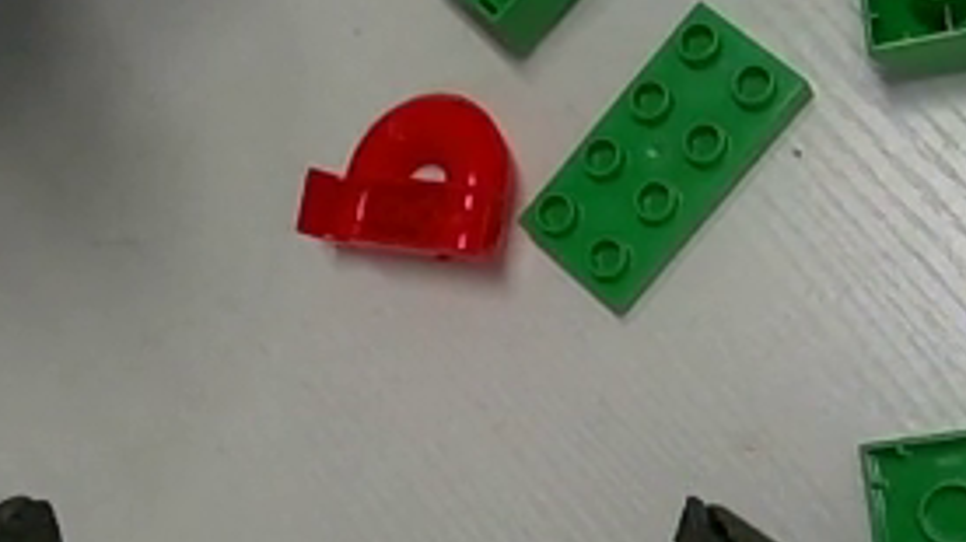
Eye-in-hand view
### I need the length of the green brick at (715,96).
62 millimeters

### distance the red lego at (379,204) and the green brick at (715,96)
80 millimeters

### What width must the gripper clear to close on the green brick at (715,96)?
33 millimeters

